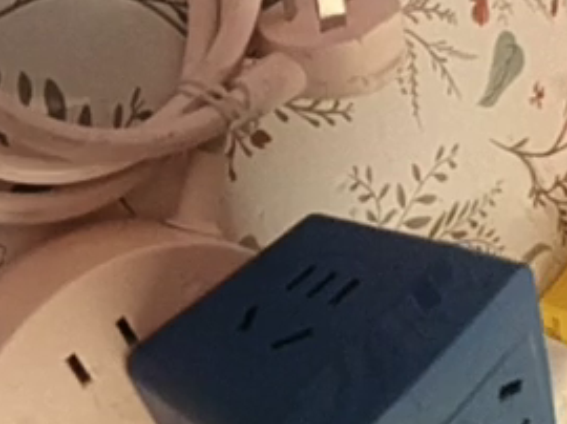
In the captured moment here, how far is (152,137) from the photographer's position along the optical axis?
0.149 meters

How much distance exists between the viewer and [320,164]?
0.673 feet

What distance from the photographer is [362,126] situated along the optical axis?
21.3 cm

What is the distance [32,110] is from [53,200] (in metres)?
0.023

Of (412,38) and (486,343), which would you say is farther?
(412,38)

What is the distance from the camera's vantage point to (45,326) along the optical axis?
131 millimetres

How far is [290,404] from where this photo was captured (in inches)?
4.49

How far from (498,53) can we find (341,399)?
17.8 cm

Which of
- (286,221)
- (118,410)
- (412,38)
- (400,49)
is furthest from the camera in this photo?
(412,38)

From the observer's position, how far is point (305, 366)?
0.121 m

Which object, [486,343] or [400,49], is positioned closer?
[486,343]

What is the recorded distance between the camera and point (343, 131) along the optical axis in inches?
8.21

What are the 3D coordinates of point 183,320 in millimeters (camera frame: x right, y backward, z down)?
(-20, -145, 22)

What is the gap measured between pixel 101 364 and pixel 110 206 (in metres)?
0.042

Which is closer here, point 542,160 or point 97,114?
point 97,114

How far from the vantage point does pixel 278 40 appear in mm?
164

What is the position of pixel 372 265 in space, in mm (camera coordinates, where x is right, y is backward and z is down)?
(17, -139, 10)

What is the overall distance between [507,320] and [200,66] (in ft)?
0.286

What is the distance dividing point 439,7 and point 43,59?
13.5 cm

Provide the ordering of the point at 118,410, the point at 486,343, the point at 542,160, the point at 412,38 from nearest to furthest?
1. the point at 486,343
2. the point at 118,410
3. the point at 412,38
4. the point at 542,160

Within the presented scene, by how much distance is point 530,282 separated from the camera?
0.410 feet

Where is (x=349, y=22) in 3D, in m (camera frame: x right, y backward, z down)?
(0.016, -0.164, -0.044)
